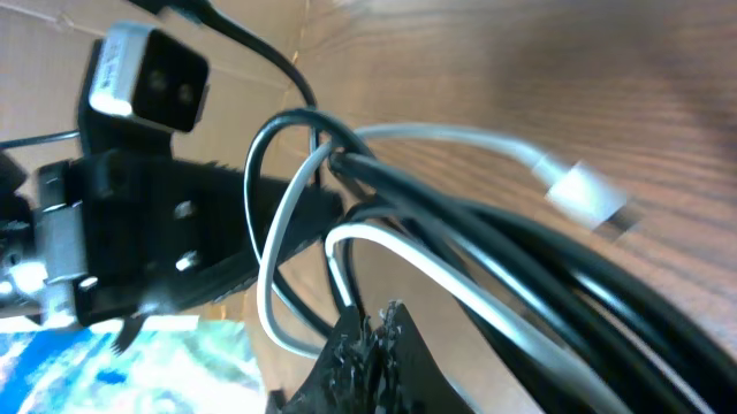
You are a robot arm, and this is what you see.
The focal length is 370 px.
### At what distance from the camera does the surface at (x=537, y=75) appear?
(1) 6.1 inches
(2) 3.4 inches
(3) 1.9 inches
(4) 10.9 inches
4

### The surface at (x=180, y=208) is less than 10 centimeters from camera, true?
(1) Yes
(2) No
2

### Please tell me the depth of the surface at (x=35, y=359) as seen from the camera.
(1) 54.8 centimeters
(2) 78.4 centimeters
2

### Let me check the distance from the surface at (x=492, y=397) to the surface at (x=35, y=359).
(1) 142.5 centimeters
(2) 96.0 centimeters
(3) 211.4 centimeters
2

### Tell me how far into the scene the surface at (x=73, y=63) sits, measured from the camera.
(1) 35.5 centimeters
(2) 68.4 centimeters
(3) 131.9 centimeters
2

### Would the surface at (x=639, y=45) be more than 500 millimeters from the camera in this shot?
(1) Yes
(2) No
2

